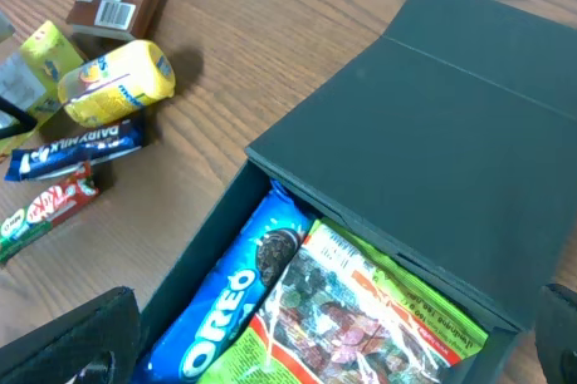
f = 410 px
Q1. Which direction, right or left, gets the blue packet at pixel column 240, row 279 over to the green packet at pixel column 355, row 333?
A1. right

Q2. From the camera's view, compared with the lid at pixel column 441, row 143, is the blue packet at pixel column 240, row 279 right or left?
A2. left

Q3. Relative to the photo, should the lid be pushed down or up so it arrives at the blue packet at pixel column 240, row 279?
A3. down

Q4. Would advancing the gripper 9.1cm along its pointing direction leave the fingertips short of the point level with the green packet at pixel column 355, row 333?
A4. yes

